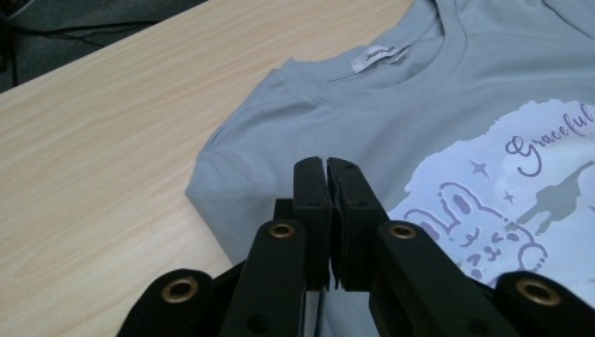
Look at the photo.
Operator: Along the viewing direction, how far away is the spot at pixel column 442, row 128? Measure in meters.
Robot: 0.23 m
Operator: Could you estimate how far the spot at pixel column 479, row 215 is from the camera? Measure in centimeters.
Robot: 20 cm
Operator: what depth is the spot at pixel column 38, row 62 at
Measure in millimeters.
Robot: 1227 mm
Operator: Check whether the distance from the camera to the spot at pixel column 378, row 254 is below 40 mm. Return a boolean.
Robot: False
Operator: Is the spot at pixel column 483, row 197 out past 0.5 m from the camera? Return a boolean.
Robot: False
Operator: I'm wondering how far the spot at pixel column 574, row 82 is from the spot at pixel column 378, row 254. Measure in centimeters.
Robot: 27 cm
